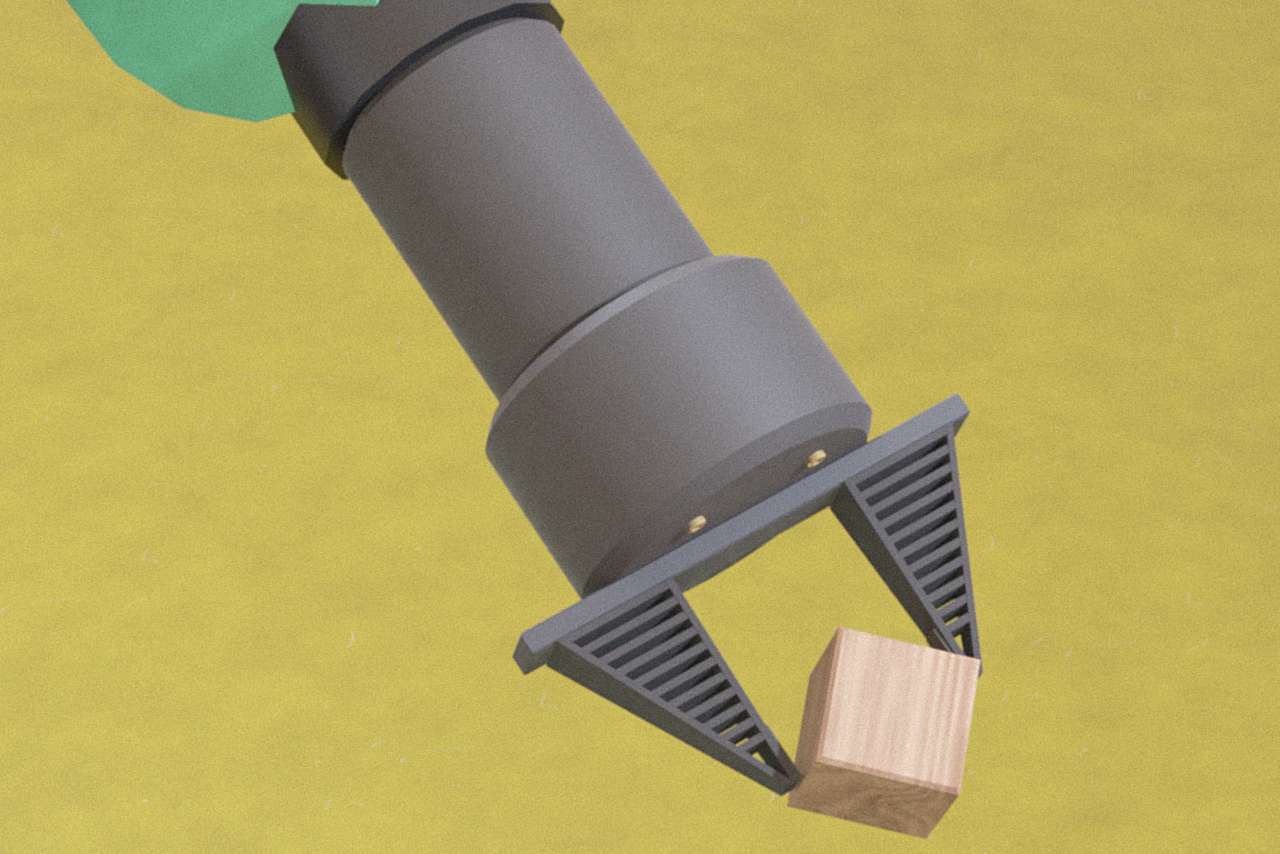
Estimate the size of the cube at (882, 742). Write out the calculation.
Actual size ≈ 4.5 cm
Opposite edges: (863, 824), (906, 643)
Size in pixels = √((906 − 863)² + (824 − 643)²) = 186 px
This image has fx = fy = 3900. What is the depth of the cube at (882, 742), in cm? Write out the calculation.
Distance = focal length × actual size ÷ size in pixels = 3900 × 4.5 ÷ 186 = 94.4 cm
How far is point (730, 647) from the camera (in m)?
2.99
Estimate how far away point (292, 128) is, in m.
3.66
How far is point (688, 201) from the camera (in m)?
3.55
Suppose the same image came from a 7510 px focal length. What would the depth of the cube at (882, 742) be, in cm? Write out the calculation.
Distance = focal length × actual size ÷ size in pixels = 7510 × 4.5 ÷ 186 = 181.7 cm
